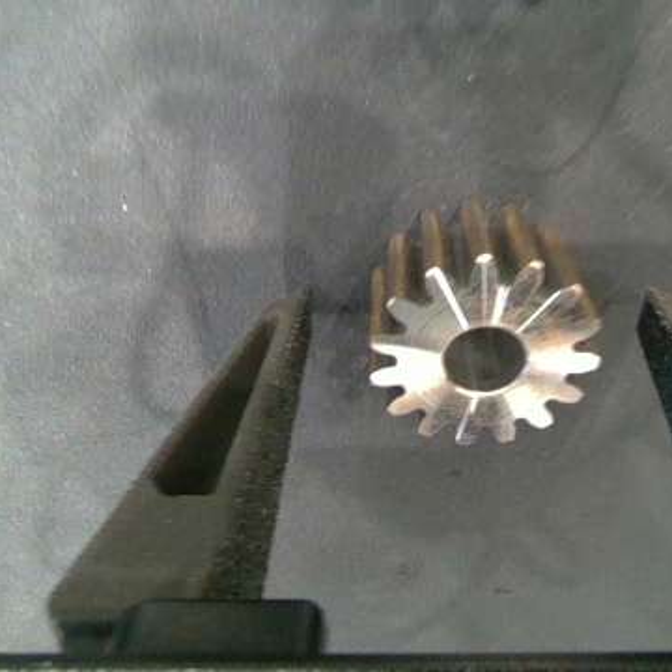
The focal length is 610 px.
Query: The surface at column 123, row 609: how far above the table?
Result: about 74 millimeters
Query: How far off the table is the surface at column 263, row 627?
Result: about 77 millimeters
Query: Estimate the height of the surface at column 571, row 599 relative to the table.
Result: about 0 millimeters
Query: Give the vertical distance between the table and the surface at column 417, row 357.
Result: about 23 millimeters
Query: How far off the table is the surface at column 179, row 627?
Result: about 77 millimeters
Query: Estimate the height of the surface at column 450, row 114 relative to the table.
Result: about 0 millimeters
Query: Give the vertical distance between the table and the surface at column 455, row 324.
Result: about 23 millimeters
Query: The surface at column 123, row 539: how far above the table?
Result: about 65 millimeters
